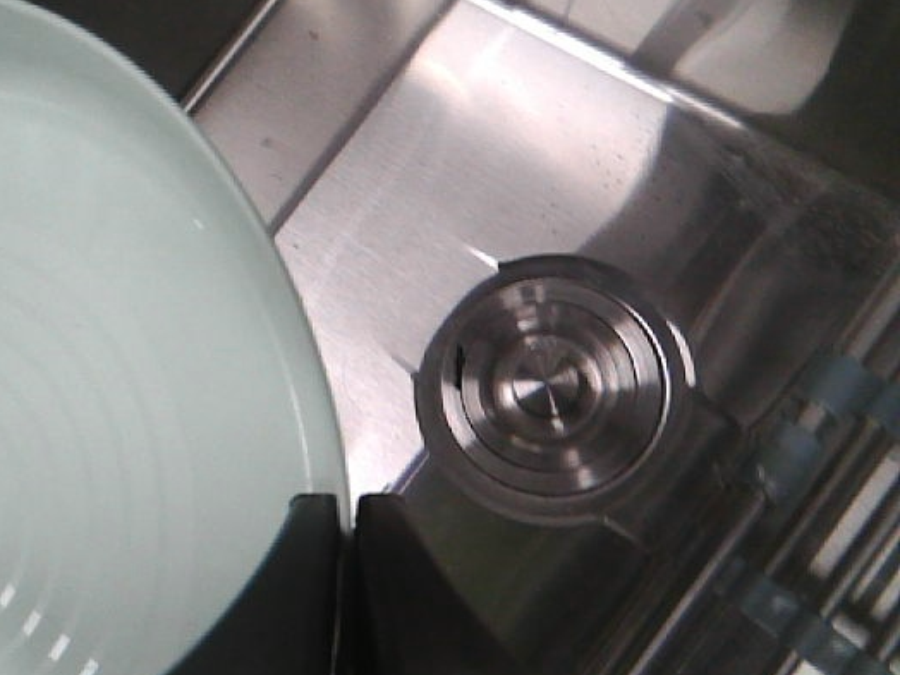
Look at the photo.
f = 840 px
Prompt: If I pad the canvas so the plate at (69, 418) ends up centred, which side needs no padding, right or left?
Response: right

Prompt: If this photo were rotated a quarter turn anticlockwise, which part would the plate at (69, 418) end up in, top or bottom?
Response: bottom

